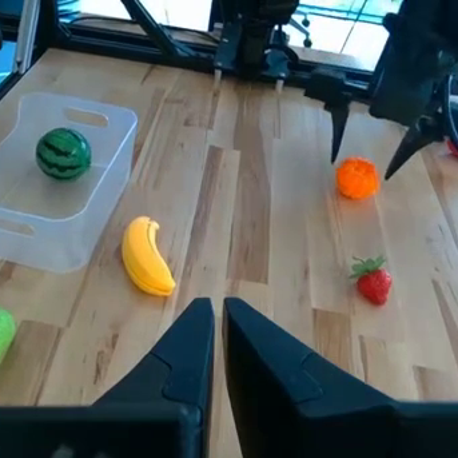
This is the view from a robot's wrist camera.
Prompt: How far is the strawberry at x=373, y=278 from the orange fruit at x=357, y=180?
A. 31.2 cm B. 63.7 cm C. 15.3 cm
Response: C. 15.3 cm

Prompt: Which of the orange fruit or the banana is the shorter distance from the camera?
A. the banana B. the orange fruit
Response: A. the banana

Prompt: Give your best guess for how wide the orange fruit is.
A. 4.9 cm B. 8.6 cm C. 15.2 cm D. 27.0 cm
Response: A. 4.9 cm

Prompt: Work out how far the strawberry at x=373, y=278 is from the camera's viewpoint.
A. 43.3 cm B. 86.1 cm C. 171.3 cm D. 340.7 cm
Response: A. 43.3 cm

